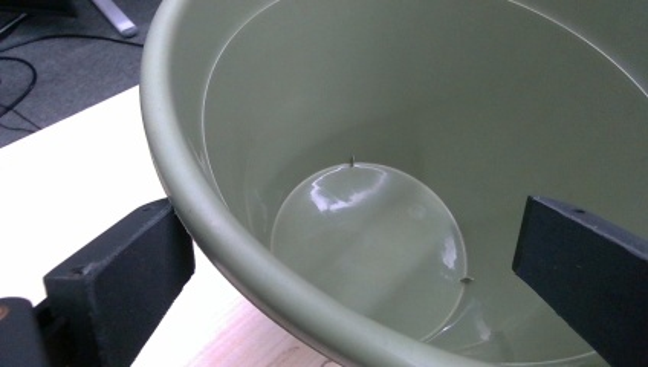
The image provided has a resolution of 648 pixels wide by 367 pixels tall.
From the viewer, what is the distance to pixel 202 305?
0.823 ft

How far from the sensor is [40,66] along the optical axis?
1310 millimetres

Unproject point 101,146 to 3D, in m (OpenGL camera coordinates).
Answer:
(-0.217, 0.037, -0.321)

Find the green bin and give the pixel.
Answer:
(398, 153)

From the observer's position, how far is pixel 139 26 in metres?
1.47

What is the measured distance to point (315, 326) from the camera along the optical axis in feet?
0.20

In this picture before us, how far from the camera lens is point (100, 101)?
1237 mm

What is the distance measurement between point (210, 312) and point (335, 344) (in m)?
0.22

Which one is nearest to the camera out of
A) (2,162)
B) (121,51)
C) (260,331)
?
(260,331)

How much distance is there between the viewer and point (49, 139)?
0.32 metres

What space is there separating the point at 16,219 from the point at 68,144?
0.265 ft

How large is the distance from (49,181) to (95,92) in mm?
1198

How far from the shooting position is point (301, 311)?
0.06m

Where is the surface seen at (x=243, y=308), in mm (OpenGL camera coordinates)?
(-61, -94, -251)

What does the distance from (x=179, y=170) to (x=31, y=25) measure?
1961mm

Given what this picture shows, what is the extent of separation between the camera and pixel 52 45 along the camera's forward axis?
4.525ft

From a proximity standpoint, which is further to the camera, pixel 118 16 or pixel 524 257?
pixel 118 16
